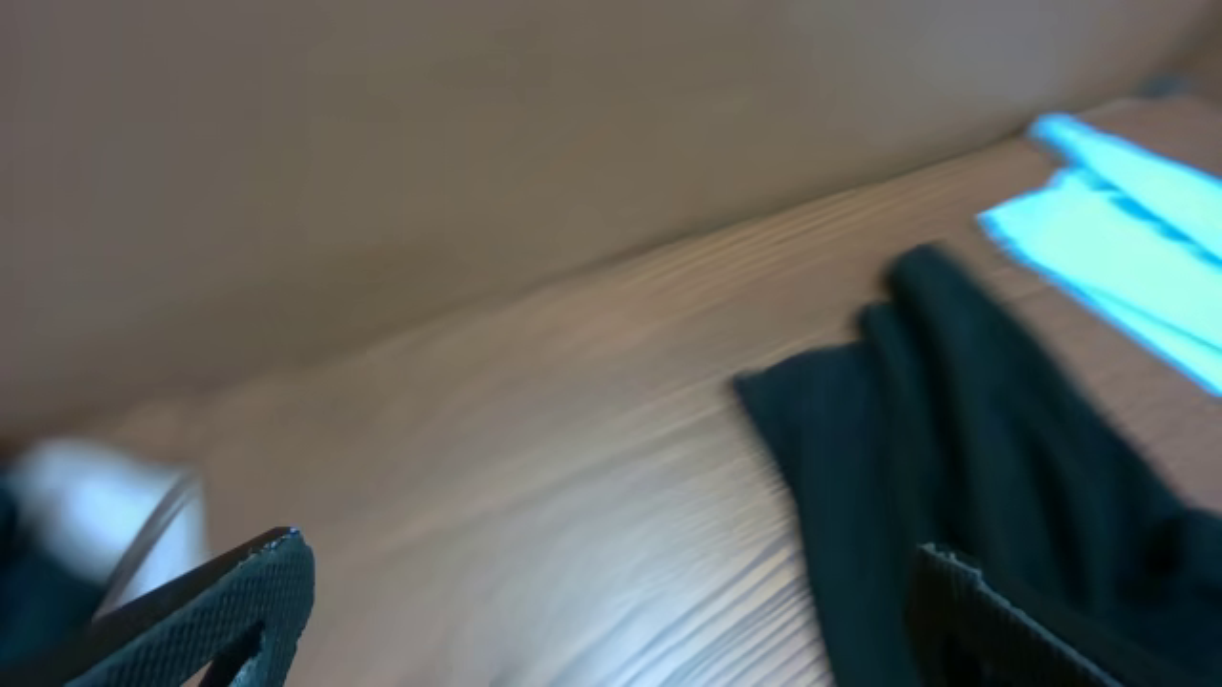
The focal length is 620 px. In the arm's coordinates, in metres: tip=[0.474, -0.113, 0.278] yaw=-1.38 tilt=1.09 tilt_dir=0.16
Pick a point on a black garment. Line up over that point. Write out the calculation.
Black garment: pixel (944, 447)
Going straight down, the gripper lands: below the image
Error right in the image ≈ 0.254 m
Error up in the image ≈ 0.175 m
Image right, in the arm's axes = (cos(yaw), sin(yaw)) = (cos(-1.38), sin(-1.38)) = (0.190, -0.982)
Image up, in the arm's axes = (-sin(yaw), cos(yaw)) = (0.982, 0.190)
Move = error right · image right + error up · image up = 0.254 · (0.190, -0.982) + 0.175 · (0.982, 0.190) = (0.220, -0.216) m
Target = tip + move = (0.474, -0.113) + (0.220, -0.216) = (0.694, -0.329) m
Distance to move = √(0.220² + (-0.216)²) = 0.308 m
Lined up to begin with (within 0.02 m)? 0.308 ≥ 0.02, so no
